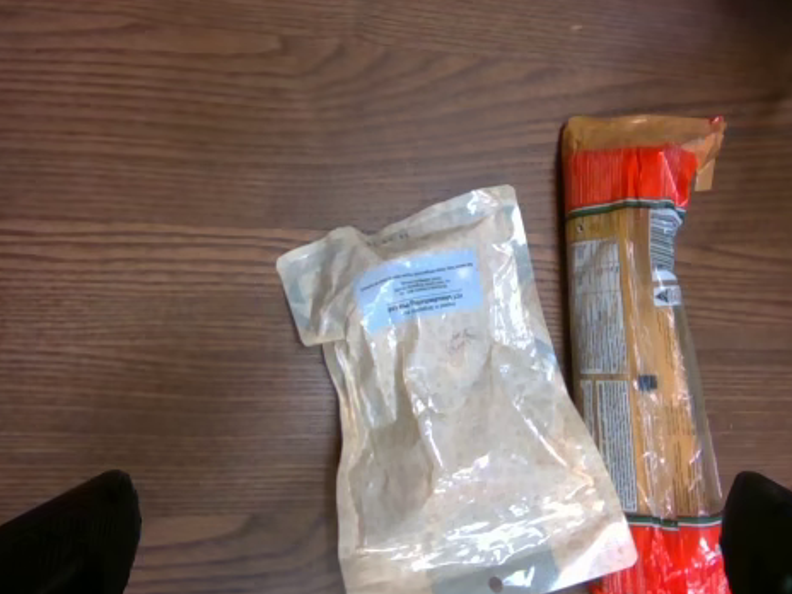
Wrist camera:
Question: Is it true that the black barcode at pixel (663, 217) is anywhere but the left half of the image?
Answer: yes

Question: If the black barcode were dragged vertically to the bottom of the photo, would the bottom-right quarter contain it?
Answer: yes

